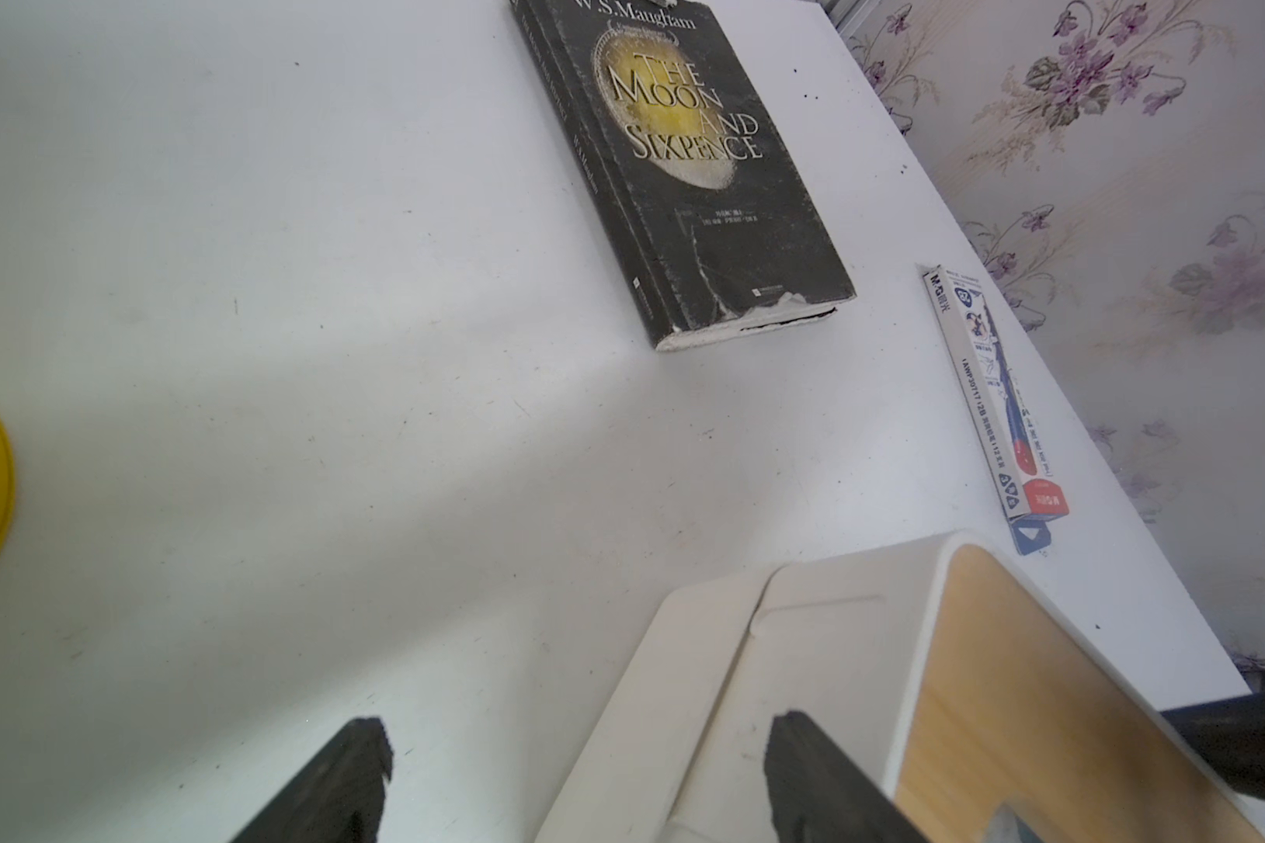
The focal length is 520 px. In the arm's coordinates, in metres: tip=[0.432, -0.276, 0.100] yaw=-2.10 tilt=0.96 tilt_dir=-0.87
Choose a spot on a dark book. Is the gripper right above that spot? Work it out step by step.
Dark book: at (728, 257)
Spot straight below the gripper: (464, 717)
Gap right in the picture ≈ 0.118 m
Gap up in the picture ≈ 0.204 m
Picture right, in the arm's axes = (cos(yaw), sin(yaw)) = (cos(-2.10), sin(-2.10)) = (-0.505, -0.863)
Picture up, in the arm's axes = (-sin(yaw), cos(yaw)) = (0.863, -0.505)
Move = gap right × picture right + gap up × picture up = 0.118 × (-0.505, -0.863) + 0.204 × (0.863, -0.505) = (0.116, -0.205) m
Goal = tip + move = (0.432, -0.276) + (0.116, -0.205) = (0.548, -0.481) m
Distance to move = √(0.116² + (-0.205)²) = 0.236 m
Lined up (within 0.02 m)? 0.236 ≥ 0.02, so no
